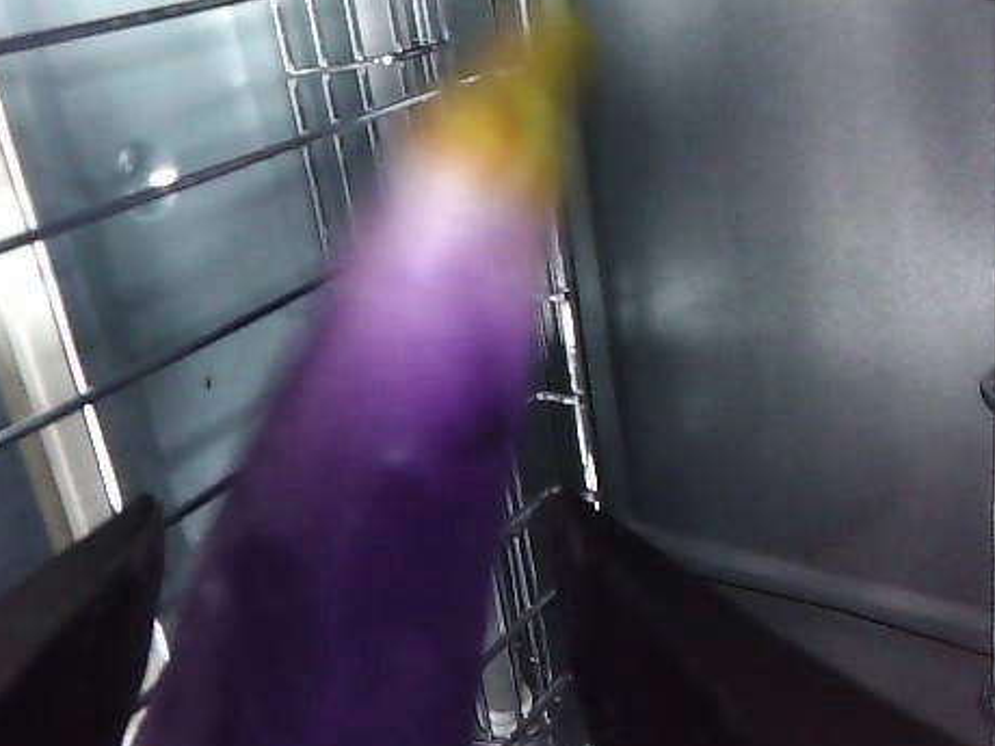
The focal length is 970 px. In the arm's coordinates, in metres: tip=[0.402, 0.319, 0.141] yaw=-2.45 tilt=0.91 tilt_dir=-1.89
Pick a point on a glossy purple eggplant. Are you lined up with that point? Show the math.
Glossy purple eggplant: at (370, 533)
Going straight down, the gripper lands at: (362, 525)
Offset right in the picture: about -0.001 m
Offset up in the picture: about -0.001 m
Picture right, in the arm's axes = (cos(yaw), sin(yaw)) = (cos(-2.45), sin(-2.45)) = (-0.770, -0.638)
Picture up, in the arm's axes = (-sin(yaw), cos(yaw)) = (0.638, -0.770)
Move = offset right * picture right + offset up * picture up = -0.001 * (-0.770, -0.638) + (-0.001) * (0.638, -0.770) = (0.000, 0.001) m
Target = tip + move = (0.402, 0.319) + (0.000, 0.001) = (0.402, 0.320) m
Length of the move = sqrt(0.000^2 + 0.001^2) = 0.001 m
Lined up (within 0.02 m)? 0.001 < 0.02, so yes
